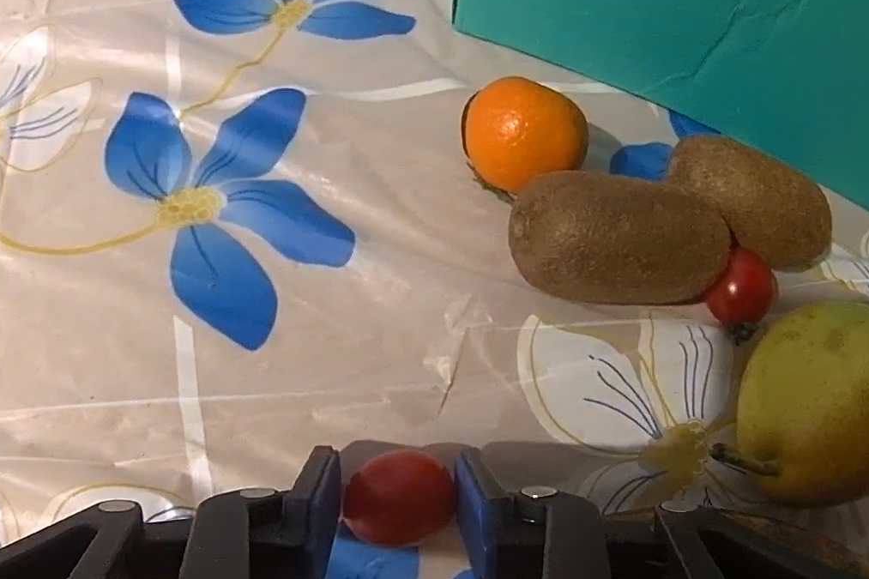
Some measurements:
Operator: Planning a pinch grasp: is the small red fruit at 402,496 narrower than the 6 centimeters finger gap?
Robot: yes
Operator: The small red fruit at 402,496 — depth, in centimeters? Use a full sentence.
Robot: The small red fruit at 402,496 lies at roughly 13.6 centimeters from the camera.
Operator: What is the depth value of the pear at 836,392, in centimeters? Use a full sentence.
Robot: The pear at 836,392 is at a depth of 13.9 centimeters.
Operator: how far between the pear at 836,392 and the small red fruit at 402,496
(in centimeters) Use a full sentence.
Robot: The pear at 836,392 and the small red fruit at 402,496 sit about 11.6 centimeters from each other.
